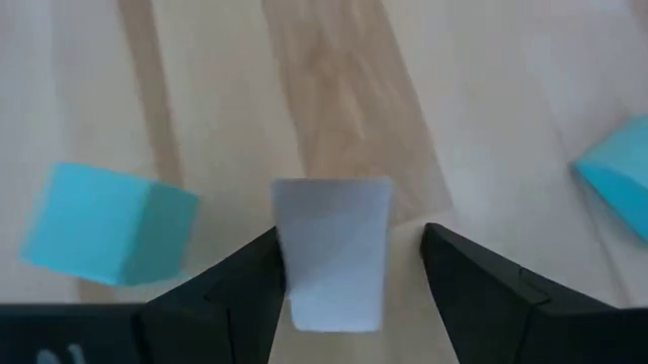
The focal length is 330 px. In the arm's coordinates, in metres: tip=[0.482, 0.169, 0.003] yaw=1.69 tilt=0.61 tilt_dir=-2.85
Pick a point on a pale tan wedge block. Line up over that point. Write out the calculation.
Pale tan wedge block: pixel (333, 254)
Going straight down, the gripper lands at: (361, 238)
Offset right in the image: about -0.008 m
Offset up in the image: about -0.005 m
Image right, in the arm's axes = (cos(yaw), sin(yaw)) = (cos(1.69), sin(1.69)) = (-0.119, 0.993)
Image up, in the arm's axes = (-sin(yaw), cos(yaw)) = (-0.993, -0.119)
Move = offset right * image right + offset up * image up = -0.008 * (-0.119, 0.993) + (-0.005) * (-0.993, -0.119) = (0.006, -0.007) m
Goal = tip + move = (0.482, 0.169) + (0.006, -0.007) = (0.488, 0.162) m
Distance to move = sqrt(0.006^2 + (-0.007)^2) = 0.009 m
Lined up to begin with (within 0.02 m)? 0.009 < 0.02, so yes
